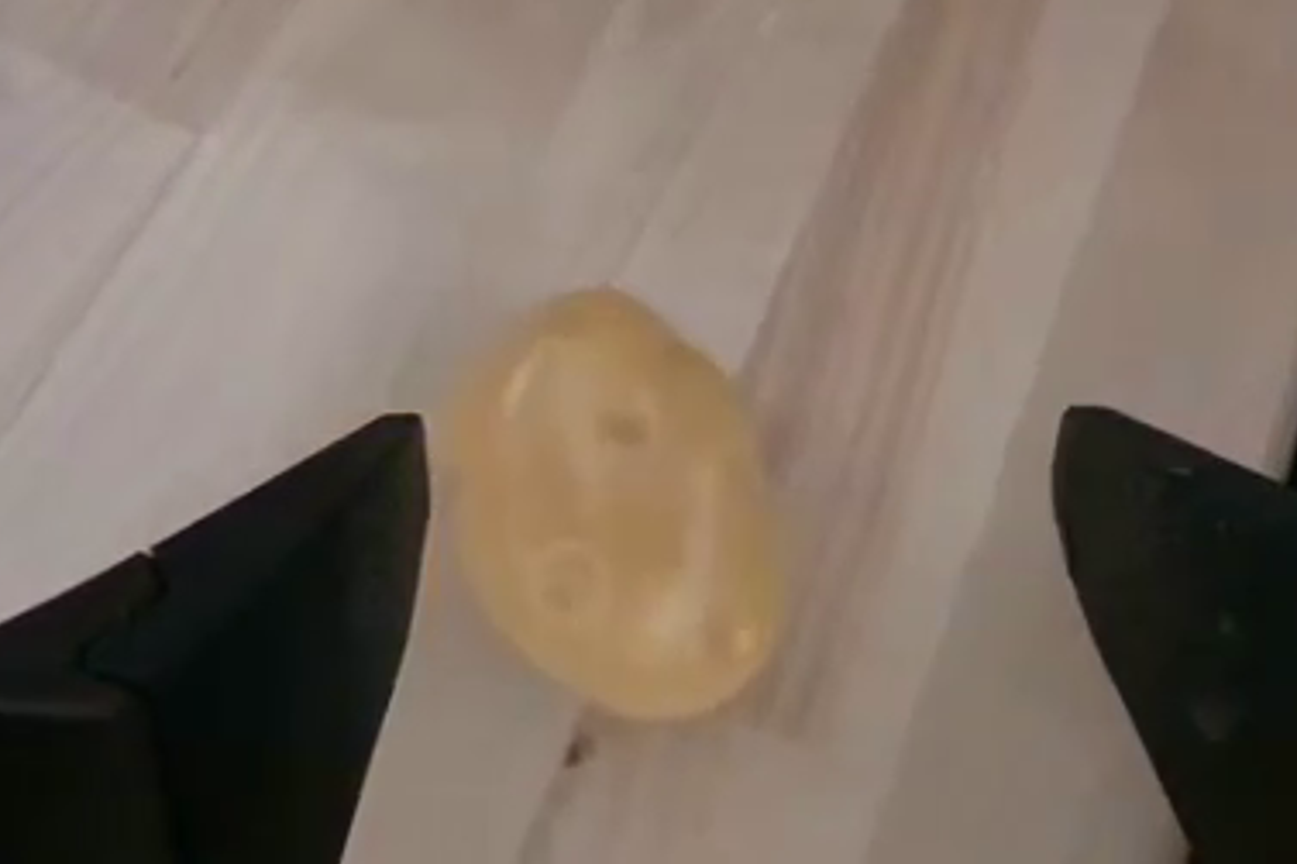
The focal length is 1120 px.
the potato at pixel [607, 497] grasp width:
1.7 in.
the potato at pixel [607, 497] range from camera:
5.5 in.
